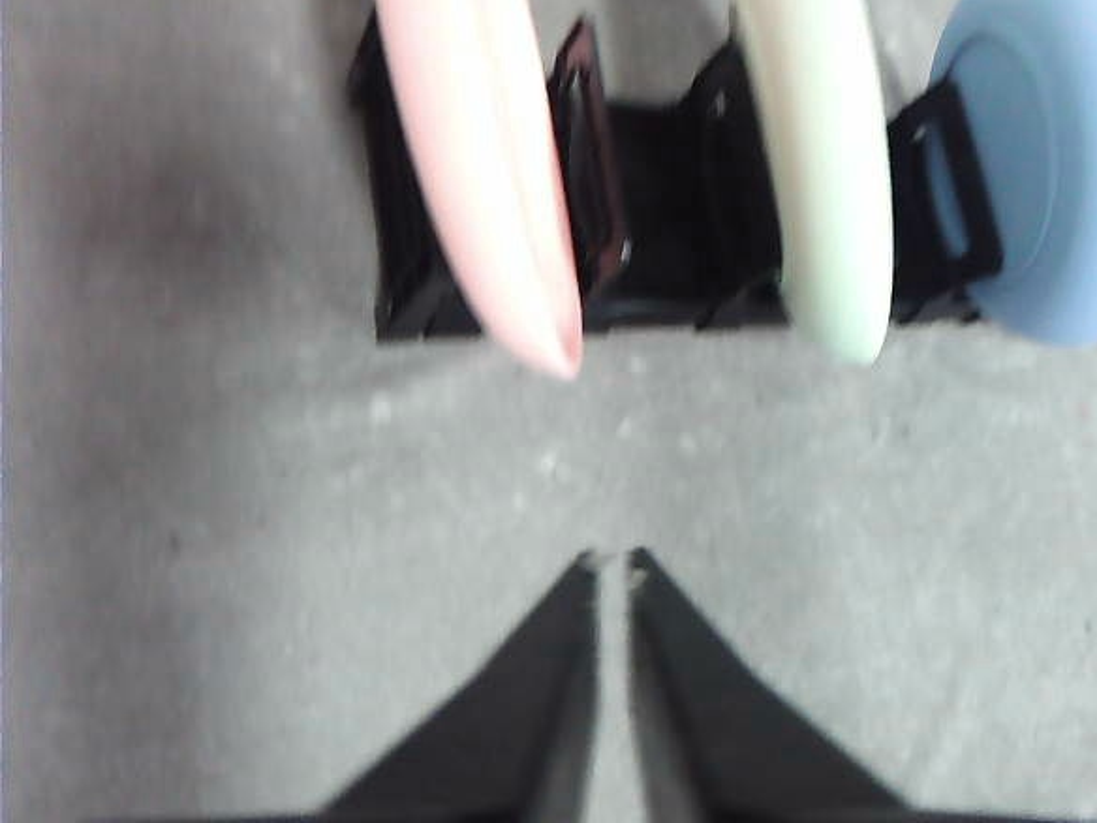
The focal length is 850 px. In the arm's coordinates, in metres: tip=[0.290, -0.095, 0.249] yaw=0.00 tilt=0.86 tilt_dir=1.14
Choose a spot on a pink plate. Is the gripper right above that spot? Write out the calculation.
Pink plate: at (474, 130)
Going straight down, the gripper lands at: (350, 675)
Error right in the picture ~ -0.012 m, ignoring height (the point only appears right of the landing spot because of the viewpoint)
Error up in the picture ~ 0.118 m
Picture right, in the arm's axes = (cos(yaw), sin(yaw)) = (cos(0.00), sin(0.00)) = (1.000, 0.000)
Picture up, in the arm's axes = (-sin(yaw), cos(yaw)) = (0.000, 1.000)
Move = error right * picture right + error up * picture up = -0.012 * (1.000, 0.000) + 0.118 * (0.000, 1.000) = (-0.012, 0.118) m
Goal = tip + move = (0.290, -0.095) + (-0.012, 0.118) = (0.278, 0.023) m
Distance to move = sqrt((-0.012)**2 + 0.118**2) = 0.119 m
Lined up (within 0.02 m)? 0.119 >= 0.02, so no
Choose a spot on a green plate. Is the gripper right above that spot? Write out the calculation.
Green plate: at (812, 130)
Going straight down, the gripper lands at: (350, 675)
Error right in the picture ~ 0.107 m
Error up in the picture ~ 0.167 m
Picture right, in the arm's axes = (cos(yaw), sin(yaw)) = (cos(0.00), sin(0.00)) = (1.000, 0.000)
Picture up, in the arm's axes = (-sin(yaw), cos(yaw)) = (0.000, 1.000)
Move = error right * picture right + error up * picture up = 0.107 * (1.000, 0.000) + 0.167 * (0.000, 1.000) = (0.107, 0.167) m
Goal = tip + move = (0.290, -0.095) + (0.107, 0.167) = (0.397, 0.072) m
Distance to move = sqrt(0.107**2 + 0.167**2) = 0.198 m
Lined up (within 0.02 m)? 0.198 >= 0.02, so no
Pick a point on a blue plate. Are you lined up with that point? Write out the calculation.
Blue plate: at (1073, 130)
Going straight down, the gripper lands at: (350, 675)
Error right in the picture ~ 0.258 m
Error up in the picture ~ 0.222 m
Picture right, in the arm's axes = (cos(yaw), sin(yaw)) = (cos(0.00), sin(0.00)) = (1.000, 0.000)
Picture up, in the arm's axes = (-sin(yaw), cos(yaw)) = (0.000, 1.000)
Move = error right * picture right + error up * picture up = 0.258 * (1.000, 0.000) + 0.222 * (0.000, 1.000) = (0.258, 0.222) m
Goal = tip + move = (0.290, -0.095) + (0.258, 0.222) = (0.548, 0.127) m
Distance to move = sqrt(0.258**2 + 0.222**2) = 0.340 m
Lined up (within 0.02 m)? 0.340 >= 0.02, so no
